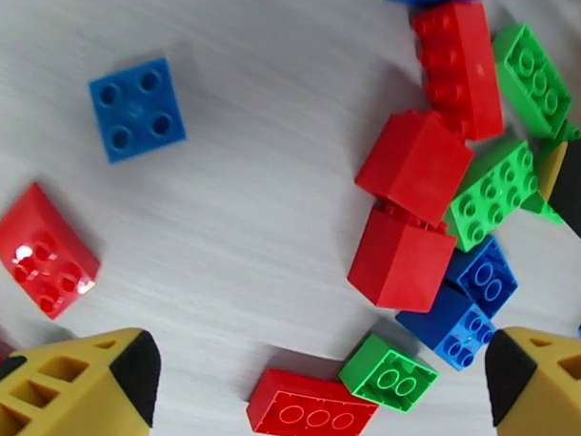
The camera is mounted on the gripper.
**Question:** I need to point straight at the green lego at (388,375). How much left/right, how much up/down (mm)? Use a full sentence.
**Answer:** The gripper is lined up with the green lego at (388,375) once it moves 42 millimeters to the right and 100 millimeters down.

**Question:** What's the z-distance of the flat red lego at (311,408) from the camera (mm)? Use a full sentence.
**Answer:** The range from the camera to the flat red lego at (311,408) is 176 millimeters.

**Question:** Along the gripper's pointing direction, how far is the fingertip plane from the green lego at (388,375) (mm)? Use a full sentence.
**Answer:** Along the tool axis, the green lego at (388,375) sits beyond the tool tip by 63 millimeters.

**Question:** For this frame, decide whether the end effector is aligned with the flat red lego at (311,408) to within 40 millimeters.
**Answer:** No.

